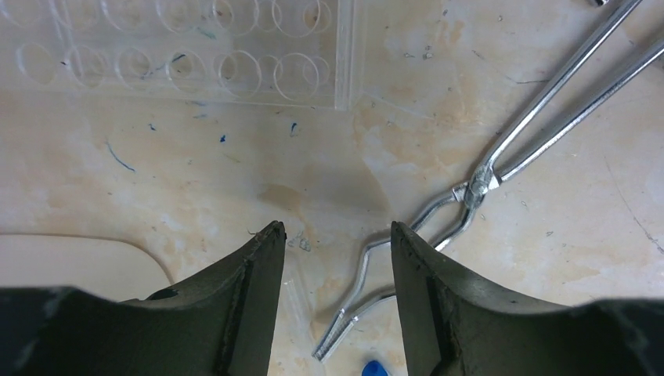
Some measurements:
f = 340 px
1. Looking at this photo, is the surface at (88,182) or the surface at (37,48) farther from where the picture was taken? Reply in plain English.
Of the surface at (88,182) and the surface at (37,48), the one sitting further away is the surface at (88,182).
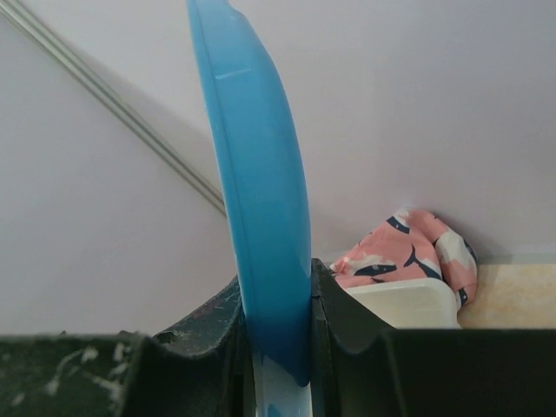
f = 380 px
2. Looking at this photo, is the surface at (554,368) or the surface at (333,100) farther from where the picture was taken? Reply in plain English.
Of the surface at (554,368) and the surface at (333,100), the one sitting further away is the surface at (333,100).
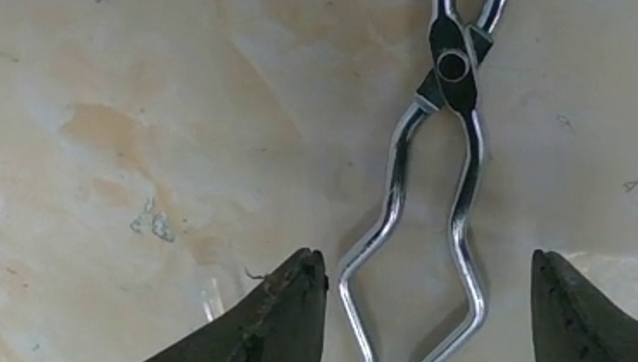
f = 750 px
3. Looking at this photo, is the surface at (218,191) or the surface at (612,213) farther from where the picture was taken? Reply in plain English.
Of the surface at (218,191) and the surface at (612,213), the one sitting further away is the surface at (218,191).
